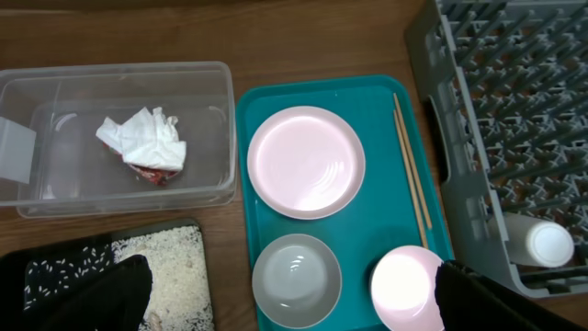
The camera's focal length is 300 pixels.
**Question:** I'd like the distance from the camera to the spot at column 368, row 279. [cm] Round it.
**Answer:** 45 cm

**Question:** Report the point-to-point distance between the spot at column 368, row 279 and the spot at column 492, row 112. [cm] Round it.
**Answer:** 37 cm

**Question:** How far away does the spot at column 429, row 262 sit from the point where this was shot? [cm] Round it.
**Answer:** 44 cm

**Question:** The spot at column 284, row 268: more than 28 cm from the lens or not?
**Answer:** yes

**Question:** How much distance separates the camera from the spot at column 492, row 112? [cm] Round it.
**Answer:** 53 cm

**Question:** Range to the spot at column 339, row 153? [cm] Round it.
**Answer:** 49 cm

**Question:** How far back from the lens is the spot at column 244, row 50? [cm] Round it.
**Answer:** 54 cm

